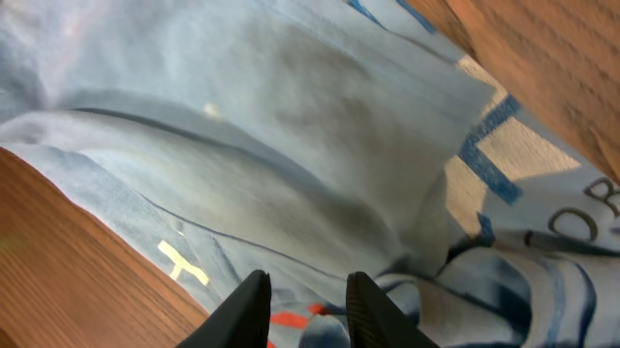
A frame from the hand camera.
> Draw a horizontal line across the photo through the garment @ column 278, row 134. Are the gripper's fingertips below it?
Yes.
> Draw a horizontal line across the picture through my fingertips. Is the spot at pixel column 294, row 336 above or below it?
The spot at pixel column 294, row 336 appears below the fingertips in the picture.
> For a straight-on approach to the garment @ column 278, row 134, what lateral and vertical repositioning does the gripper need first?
1.1 centimetres left and 3.3 centimetres up.
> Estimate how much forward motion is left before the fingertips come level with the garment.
4.7 centimetres ahead.
